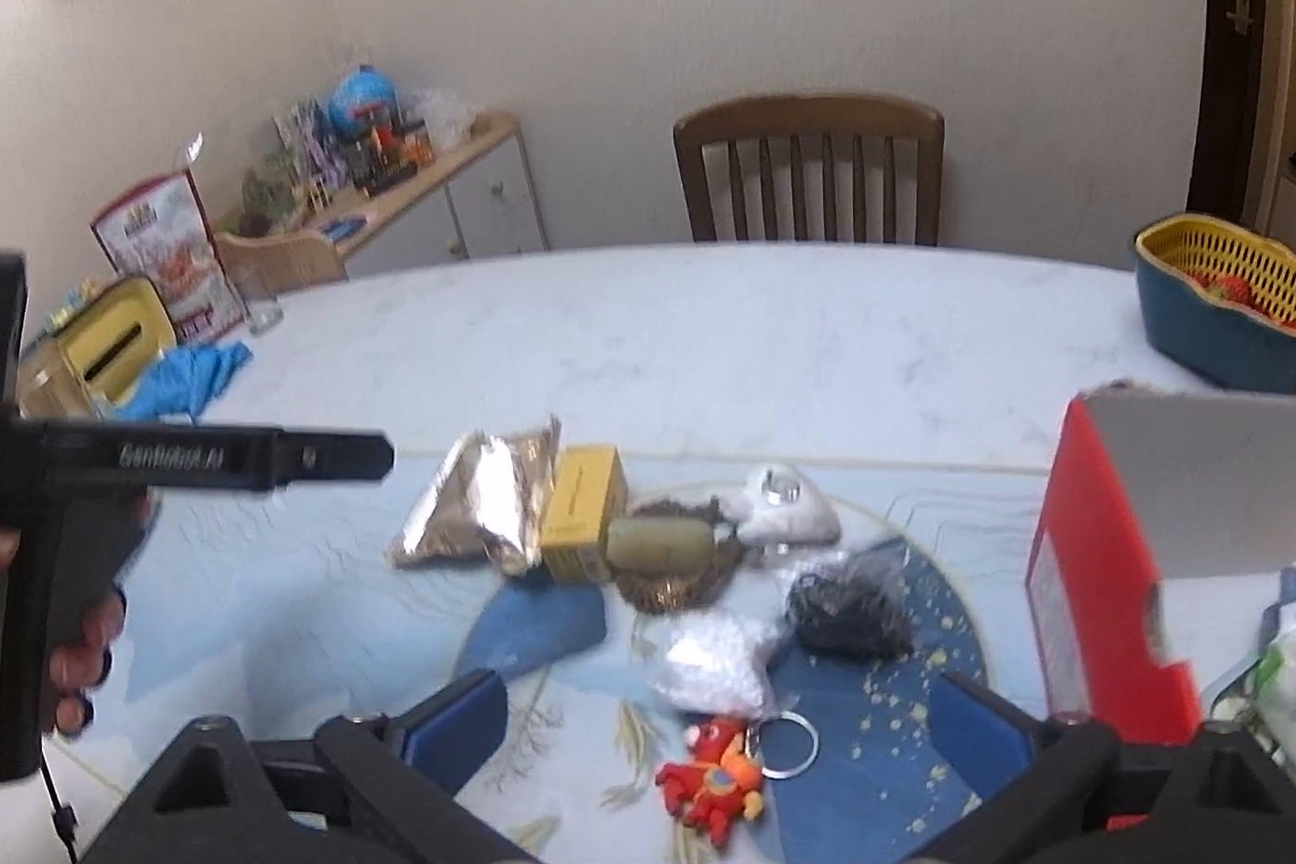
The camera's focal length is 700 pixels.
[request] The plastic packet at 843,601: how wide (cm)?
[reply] Approx. 4.9 centimeters
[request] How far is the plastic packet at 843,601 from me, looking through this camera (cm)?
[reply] Approx. 27.8 centimeters
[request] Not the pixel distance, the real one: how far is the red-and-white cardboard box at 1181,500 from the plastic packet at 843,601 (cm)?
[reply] Approx. 16.5 centimeters
